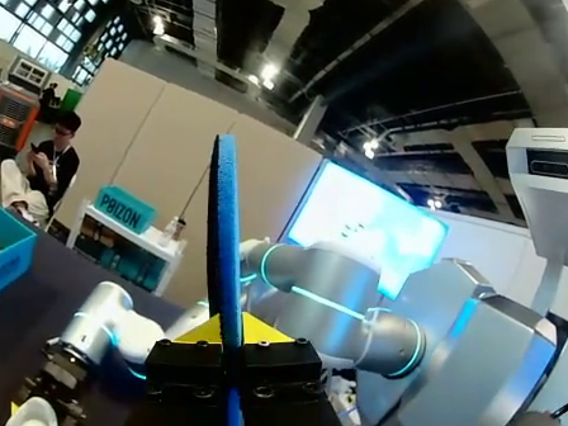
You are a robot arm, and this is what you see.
Query: Range to the spot at <124, 169>? (in centimetres)
Result: 204 centimeters
Query: Does the camera see the spot at <57, 170> from a shorter distance than the spot at <194, 266>? Answer yes or no.
Result: yes
Query: Distance from camera: which is greater, the spot at <184, 199> or the spot at <417, 259>?
Result: the spot at <184, 199>
Query: What's the camera's distance to the spot at <93, 245>? (in centimetres)
Result: 153 centimeters
Query: depth from camera for the spot at <445, 261>
(in centimetres)
Result: 49 centimeters
Query: distance from the spot at <194, 266> to the spot at <93, 245>? (in centimetres)
Result: 87 centimeters
